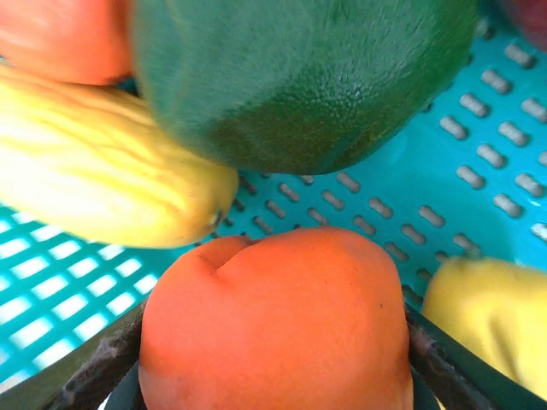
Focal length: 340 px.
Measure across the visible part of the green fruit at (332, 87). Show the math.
Real size ≈ 7.5 cm
Edge pixels: (139, 87), (444, 87)
Apparent size = 444 − 139 = 305 px
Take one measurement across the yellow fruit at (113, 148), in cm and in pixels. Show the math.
Real size ≈ 5.0 cm
Edge pixels: (95, 240), (125, 92)
Apparent size = √((125 − 95)² + (240 − 92)²) = 151 px
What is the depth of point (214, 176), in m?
0.110
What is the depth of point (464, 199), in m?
0.116
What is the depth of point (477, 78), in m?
0.108
